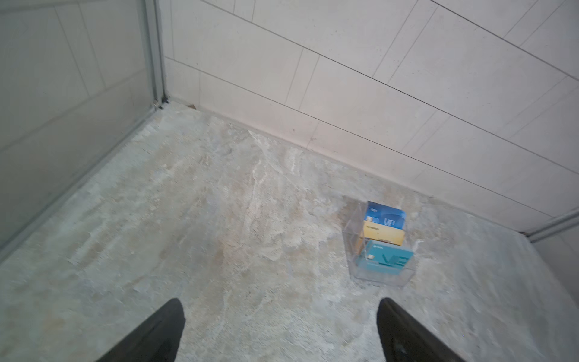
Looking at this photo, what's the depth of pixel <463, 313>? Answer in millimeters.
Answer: It's about 386 mm away.
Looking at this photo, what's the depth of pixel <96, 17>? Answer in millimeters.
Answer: It's about 321 mm away.
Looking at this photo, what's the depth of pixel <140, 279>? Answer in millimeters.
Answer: It's about 258 mm away.
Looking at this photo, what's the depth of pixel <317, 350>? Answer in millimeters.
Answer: It's about 271 mm away.
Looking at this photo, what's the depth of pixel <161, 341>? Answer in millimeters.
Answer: It's about 72 mm away.
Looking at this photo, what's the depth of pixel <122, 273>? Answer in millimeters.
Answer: It's about 256 mm away.
